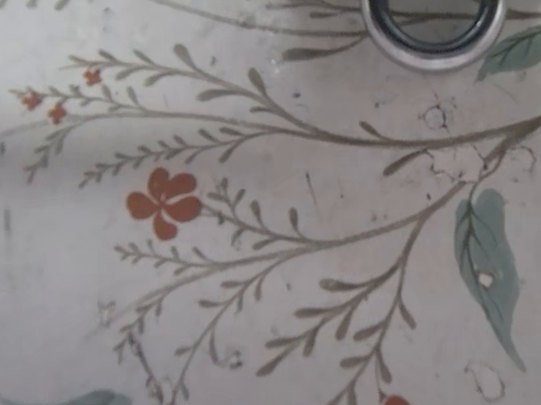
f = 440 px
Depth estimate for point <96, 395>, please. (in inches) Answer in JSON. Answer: {"answer_in": 4.1}
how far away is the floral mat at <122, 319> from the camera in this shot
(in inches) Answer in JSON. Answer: {"answer_in": 4.1}
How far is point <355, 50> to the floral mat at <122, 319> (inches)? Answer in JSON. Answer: {"answer_in": 2.7}
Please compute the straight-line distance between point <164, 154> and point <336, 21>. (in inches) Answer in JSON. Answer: {"answer_in": 1.8}
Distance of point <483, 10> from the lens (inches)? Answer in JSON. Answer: {"answer_in": 3.2}
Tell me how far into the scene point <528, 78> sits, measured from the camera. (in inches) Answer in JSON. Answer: {"answer_in": 3.3}
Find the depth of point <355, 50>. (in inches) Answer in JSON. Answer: {"answer_in": 3.7}
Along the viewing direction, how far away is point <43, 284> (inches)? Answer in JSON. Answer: {"answer_in": 4.3}
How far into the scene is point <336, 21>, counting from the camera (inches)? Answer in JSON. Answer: {"answer_in": 3.8}
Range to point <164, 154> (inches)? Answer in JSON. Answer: {"answer_in": 4.2}
